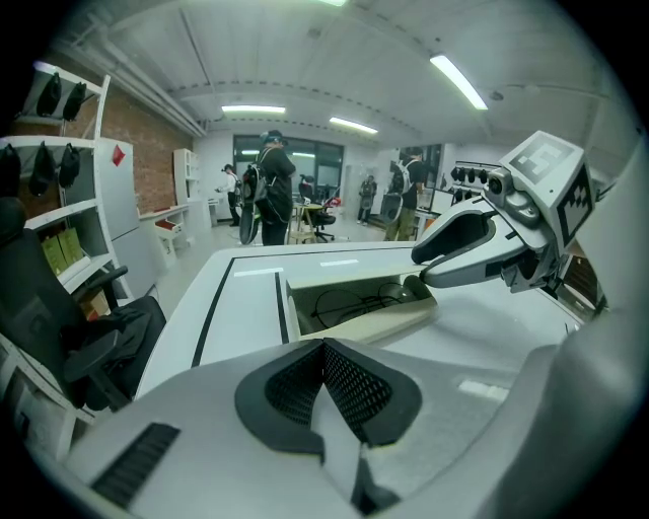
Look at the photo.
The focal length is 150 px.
Query: At what distance from the camera does the surface at [259, 190] appear, in m?
Result: 1.37 m
Query: Order the surface at [358, 235] and the surface at [243, 302] by distance to the camera: which is closest?
Result: The surface at [243, 302]
Query: Looking at this photo, what's the depth of the surface at [255, 128], in m?
Result: 3.24 m
Query: Could you estimate how far the surface at [367, 248] is from the camera, in m?
Result: 0.36 m
